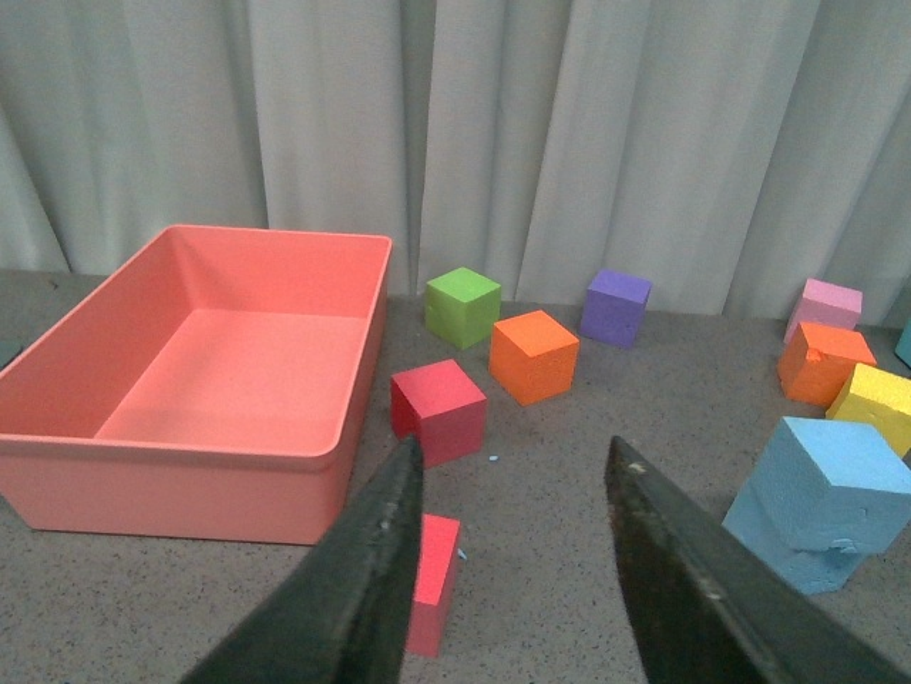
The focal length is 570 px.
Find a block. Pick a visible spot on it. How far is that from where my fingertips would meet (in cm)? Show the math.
Where the fingertips would meet: pixel (512, 453), depth ~ 10.2 cm
Block: pixel (533, 349), depth ~ 52.6 cm
Forward = object depth - fingertip depth = 52.6 - 10.2 = 42.4 cm
Right of the fingertips ~ 6.2 cm
Down from the fingertips ~ -1.9 cm
Straight-line distance = sqrt(forward**2 + right**2 + down**2) = sqrt(42.4**2 + 6.2**2 + (-1.9)**2) = 42.9 cm
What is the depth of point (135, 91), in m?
0.628
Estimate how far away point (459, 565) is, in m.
0.400
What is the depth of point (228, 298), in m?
0.659
